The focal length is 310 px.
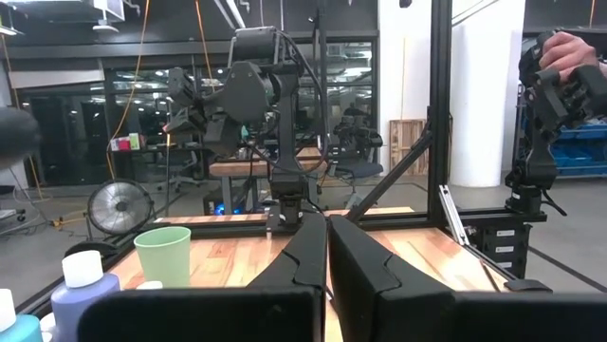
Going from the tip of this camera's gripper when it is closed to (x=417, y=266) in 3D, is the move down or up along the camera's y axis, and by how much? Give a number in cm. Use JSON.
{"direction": "down", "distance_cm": 15.2}

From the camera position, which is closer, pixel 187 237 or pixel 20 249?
pixel 187 237

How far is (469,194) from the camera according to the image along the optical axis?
3499mm

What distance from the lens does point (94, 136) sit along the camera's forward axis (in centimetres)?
414.9

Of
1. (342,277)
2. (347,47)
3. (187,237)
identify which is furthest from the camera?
(347,47)

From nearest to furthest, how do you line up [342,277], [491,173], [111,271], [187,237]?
[342,277]
[187,237]
[111,271]
[491,173]

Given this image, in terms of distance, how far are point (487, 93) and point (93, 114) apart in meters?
5.028

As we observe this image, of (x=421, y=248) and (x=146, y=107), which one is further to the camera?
(x=146, y=107)

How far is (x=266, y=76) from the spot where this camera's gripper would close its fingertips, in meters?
0.402

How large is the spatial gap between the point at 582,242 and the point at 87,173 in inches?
222.02

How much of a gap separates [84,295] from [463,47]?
426.1cm

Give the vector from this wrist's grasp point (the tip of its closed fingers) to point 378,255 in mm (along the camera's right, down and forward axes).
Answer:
(8, 1, -35)

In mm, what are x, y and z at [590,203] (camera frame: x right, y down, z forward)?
(3281, 343, 3503)

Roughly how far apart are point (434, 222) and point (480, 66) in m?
3.595

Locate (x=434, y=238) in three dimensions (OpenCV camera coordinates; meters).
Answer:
(0.290, 0.146, 0.689)

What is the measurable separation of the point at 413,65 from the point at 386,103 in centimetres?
58.1

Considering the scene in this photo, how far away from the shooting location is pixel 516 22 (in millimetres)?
3465

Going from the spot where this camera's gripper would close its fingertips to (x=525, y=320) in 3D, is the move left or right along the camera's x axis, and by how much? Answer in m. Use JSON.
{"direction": "right", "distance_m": 0.017}

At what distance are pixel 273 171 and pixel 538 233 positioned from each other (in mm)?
3064

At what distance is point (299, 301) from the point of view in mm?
35

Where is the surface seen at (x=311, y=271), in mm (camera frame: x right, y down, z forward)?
(1, 21, 65)

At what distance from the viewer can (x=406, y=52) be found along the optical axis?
3920 millimetres

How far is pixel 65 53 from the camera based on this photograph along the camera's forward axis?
4.024 meters

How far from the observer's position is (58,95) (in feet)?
13.459

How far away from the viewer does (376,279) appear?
6.3 centimetres

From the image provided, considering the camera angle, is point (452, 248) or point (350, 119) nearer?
point (452, 248)

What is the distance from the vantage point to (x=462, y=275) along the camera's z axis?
1.748 ft
